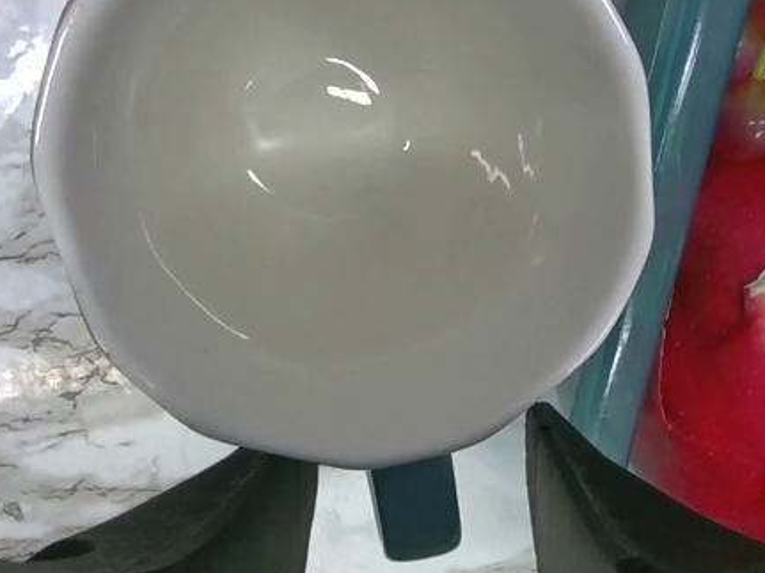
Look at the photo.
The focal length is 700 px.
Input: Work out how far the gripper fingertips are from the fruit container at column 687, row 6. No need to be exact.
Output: Roughly 9 cm.
